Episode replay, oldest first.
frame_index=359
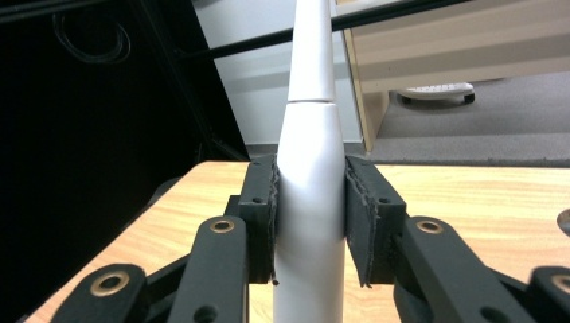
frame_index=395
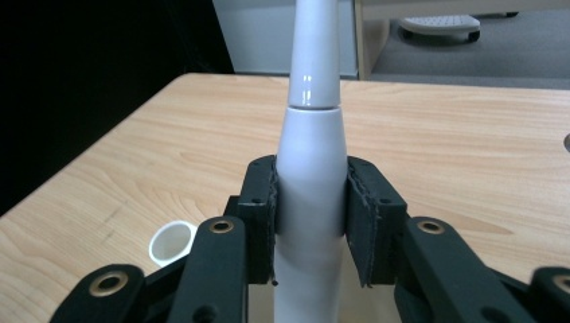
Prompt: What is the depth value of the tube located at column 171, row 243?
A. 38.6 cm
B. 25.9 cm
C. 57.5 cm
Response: B.

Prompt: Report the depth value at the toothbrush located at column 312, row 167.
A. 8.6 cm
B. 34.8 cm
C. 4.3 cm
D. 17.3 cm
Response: A.

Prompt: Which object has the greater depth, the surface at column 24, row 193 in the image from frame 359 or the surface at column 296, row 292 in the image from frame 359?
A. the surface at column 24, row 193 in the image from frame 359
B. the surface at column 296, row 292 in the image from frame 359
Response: A.

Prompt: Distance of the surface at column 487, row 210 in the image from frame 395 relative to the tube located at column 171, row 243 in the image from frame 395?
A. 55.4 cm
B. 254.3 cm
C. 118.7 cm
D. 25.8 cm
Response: D.

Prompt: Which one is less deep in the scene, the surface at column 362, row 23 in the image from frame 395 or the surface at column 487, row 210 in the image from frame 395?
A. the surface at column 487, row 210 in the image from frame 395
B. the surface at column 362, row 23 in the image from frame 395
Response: A.

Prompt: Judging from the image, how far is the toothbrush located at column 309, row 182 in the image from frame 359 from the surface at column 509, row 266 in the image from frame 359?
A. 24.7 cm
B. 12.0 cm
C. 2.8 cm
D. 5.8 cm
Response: A.

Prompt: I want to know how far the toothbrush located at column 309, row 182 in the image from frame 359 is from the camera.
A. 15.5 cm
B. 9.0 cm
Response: B.

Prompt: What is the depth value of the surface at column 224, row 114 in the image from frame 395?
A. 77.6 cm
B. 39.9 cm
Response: B.

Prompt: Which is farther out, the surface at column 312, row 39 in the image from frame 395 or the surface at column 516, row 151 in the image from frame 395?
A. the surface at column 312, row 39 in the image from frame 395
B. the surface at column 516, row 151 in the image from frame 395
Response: B.

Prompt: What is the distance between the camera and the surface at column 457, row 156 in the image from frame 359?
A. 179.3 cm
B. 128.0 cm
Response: B.

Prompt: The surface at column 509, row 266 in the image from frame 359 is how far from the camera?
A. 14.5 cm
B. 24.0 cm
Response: B.

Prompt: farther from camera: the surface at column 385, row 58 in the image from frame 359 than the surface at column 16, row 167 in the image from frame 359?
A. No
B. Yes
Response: B.

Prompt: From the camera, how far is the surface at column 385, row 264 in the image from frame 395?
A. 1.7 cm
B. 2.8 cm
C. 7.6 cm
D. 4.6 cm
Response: C.

